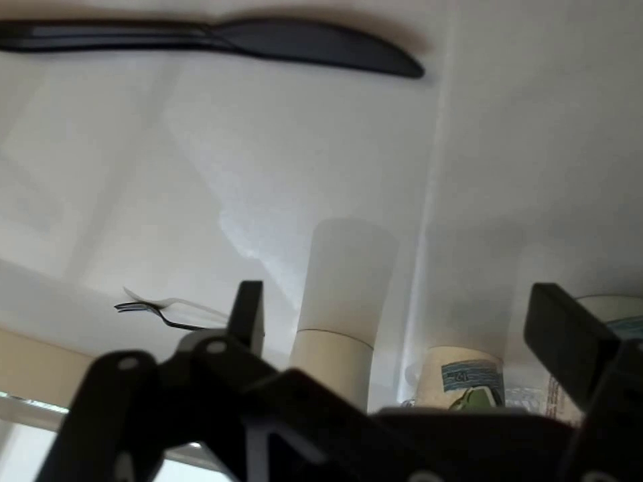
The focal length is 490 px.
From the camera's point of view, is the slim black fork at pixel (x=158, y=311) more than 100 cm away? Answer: no
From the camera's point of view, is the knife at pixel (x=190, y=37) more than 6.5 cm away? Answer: yes
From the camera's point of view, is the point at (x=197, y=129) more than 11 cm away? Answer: yes
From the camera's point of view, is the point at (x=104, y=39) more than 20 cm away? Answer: no
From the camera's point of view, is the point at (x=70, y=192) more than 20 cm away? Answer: yes
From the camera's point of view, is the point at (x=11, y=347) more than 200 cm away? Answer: no
